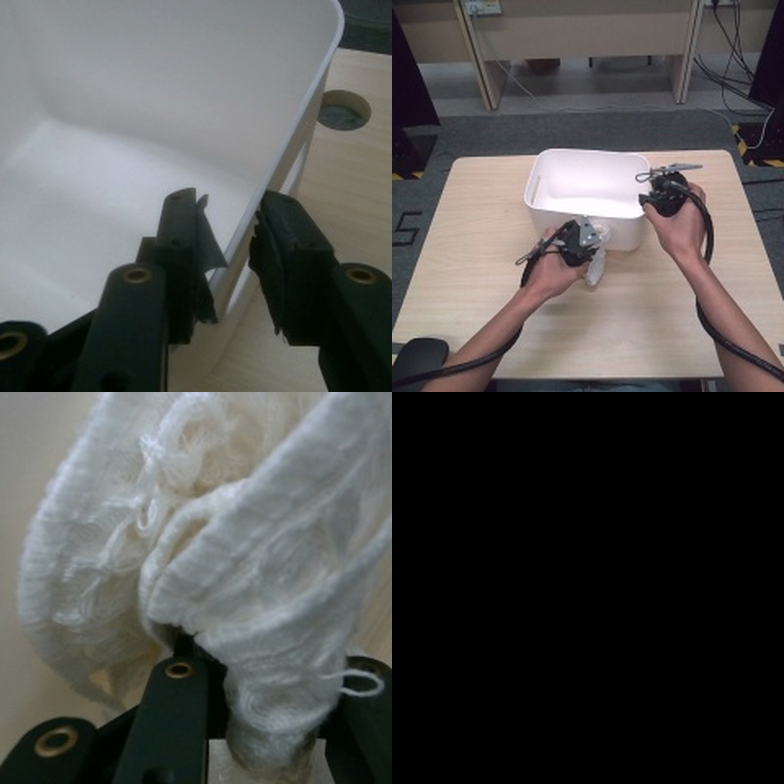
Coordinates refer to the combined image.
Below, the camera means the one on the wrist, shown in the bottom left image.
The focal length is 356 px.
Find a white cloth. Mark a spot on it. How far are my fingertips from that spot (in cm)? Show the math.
Where the fingertips would meet: pixel (252, 612), depth: about 11.4 cm
White cloth: pixel (218, 556), depth: about 6.1 cm
Ahead = object depth - fingertip depth = 6.1 - 11.4 = -5.3 cm
Right of the fingertips: about -1.0 cm
Down from the fingertips: about -1.3 cm
Distance = sqrt(ahead^2 + right^2 + down^2) = sqrt((-5.3)^2 + (-1.0)^2 + (-1.3)^2) = 5.5 cm
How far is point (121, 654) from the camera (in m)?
0.095
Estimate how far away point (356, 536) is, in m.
0.060
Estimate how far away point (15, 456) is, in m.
0.237
